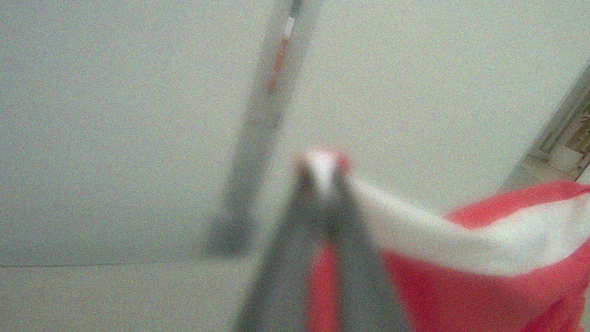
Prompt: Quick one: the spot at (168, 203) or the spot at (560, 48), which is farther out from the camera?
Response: The spot at (560, 48)

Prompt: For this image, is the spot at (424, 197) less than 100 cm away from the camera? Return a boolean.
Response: True

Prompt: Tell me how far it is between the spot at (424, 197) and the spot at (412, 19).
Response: 54.1 cm

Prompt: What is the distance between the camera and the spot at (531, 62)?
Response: 68.4 cm

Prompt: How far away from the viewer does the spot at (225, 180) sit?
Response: 59.7 cm

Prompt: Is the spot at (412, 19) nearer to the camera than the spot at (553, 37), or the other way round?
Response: The spot at (412, 19)

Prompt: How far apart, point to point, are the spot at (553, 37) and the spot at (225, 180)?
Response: 95.3 cm

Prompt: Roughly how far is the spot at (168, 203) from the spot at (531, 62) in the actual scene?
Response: 99.5 cm

